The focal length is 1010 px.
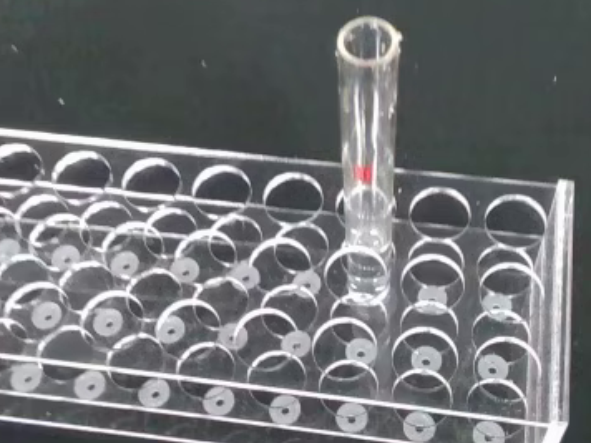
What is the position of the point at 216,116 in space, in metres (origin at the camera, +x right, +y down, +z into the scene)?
(-0.034, -0.045, 0.433)

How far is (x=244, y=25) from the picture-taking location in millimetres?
457

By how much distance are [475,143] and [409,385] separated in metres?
0.110

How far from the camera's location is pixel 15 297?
39.3 cm

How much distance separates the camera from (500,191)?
0.397 metres

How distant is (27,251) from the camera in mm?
401

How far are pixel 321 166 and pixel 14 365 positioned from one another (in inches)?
5.34

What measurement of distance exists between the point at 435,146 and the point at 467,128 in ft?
0.054

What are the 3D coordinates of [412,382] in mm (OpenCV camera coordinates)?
(42, 58, 366)

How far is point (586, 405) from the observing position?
36.1 centimetres

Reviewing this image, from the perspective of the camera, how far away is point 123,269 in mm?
396

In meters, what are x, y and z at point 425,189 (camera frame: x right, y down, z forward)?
(0.051, -0.012, 0.398)

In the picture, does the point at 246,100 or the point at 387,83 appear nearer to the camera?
the point at 387,83

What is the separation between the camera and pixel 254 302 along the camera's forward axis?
38.5 centimetres

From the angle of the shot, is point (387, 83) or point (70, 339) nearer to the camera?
point (387, 83)

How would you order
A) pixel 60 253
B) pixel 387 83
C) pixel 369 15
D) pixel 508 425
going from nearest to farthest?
1. pixel 387 83
2. pixel 508 425
3. pixel 60 253
4. pixel 369 15

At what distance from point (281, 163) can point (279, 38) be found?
8.1 cm

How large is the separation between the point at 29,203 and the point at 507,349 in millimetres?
193

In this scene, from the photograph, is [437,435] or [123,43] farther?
[123,43]

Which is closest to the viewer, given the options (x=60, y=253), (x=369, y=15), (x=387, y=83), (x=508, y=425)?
(x=387, y=83)

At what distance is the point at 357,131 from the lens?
0.282m

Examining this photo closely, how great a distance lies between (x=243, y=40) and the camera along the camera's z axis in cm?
45.2

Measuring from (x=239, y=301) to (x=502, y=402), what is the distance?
0.338ft
